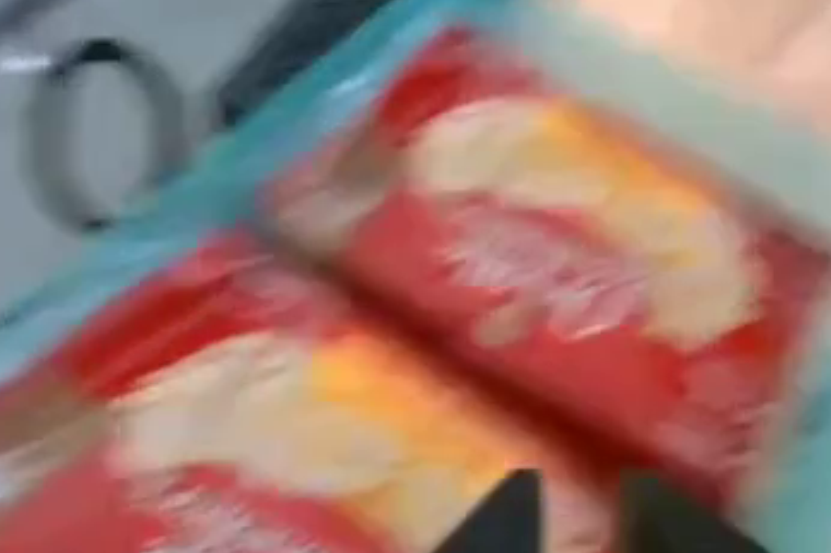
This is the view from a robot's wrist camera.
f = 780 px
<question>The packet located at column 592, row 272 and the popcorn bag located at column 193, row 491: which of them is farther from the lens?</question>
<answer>packet</answer>
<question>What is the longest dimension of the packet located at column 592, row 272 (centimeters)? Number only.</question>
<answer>14.9</answer>
